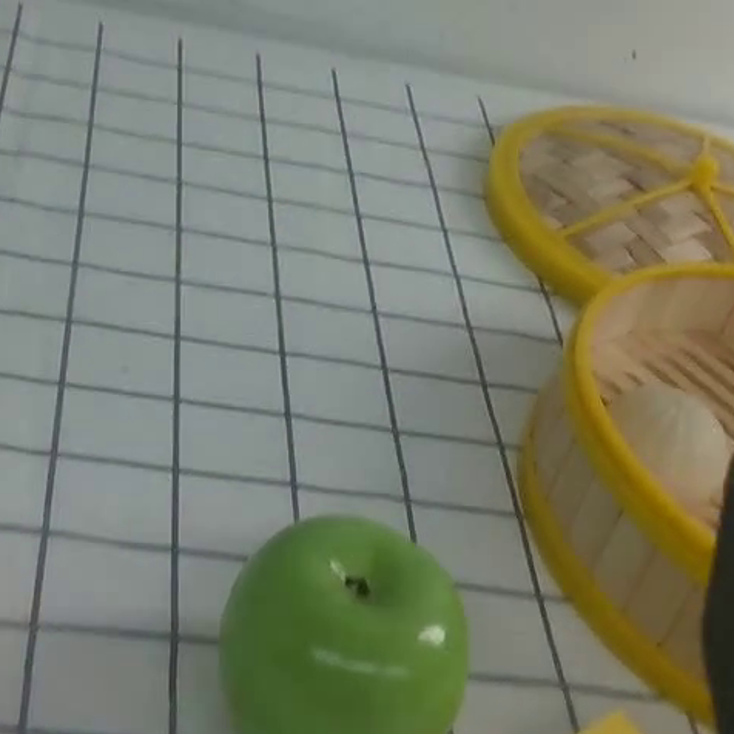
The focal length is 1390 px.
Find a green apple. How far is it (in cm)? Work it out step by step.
Position in the image: (346, 614)
Edge pixels: (221, 628), (466, 628)
Apparent size = 466 − 221 = 245 px
Actual size ≈ 7.6 cm
Depth = focal length × actual size ÷ apparent size = 1390 × 7.6 ÷ 245 = 43.1 cm
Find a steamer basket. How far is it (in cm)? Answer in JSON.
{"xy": [730, 333], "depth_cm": 64.8}
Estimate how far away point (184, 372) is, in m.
0.594
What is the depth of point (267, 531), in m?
0.530
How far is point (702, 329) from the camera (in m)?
0.647
